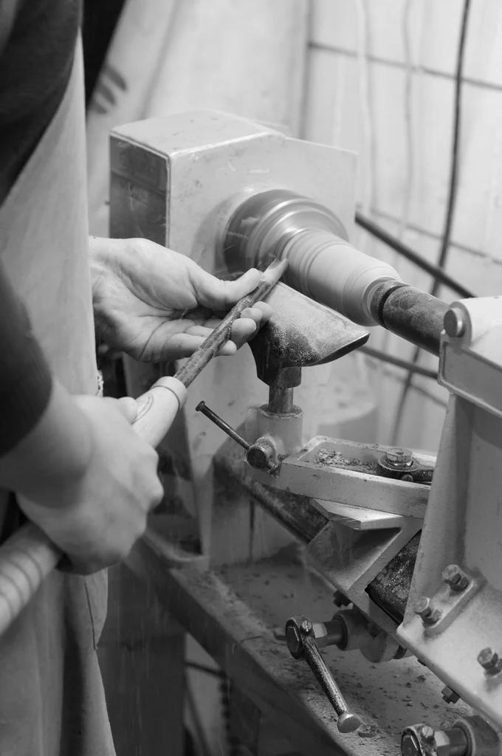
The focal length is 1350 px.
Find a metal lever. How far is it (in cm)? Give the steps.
Pixel: (320, 669)
Edge pixels: (291, 617), (353, 730)
Size in pixels = sqrt((353 - 291)^2 + (730 - 617)^2) = 129 px
Real size ≈ 11.7 cm
Distance = focal length * real size / size in pixels = 1350 * 11.7 / 129 = 122.4 cm
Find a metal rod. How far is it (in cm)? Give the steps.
Pixel: (227, 323)
Edge pixels: (181, 381), (285, 260)
Size in pixels = sqrt((285 - 181)^2 + (381 - 260)^2) = 160 px
Real size ≈ 14.7 cm
Distance = focal length * real size / size in pixels = 1350 * 14.7 / 160 = 124.0 cm
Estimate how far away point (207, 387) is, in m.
1.43
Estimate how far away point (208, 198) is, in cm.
140.3
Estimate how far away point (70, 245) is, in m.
1.03
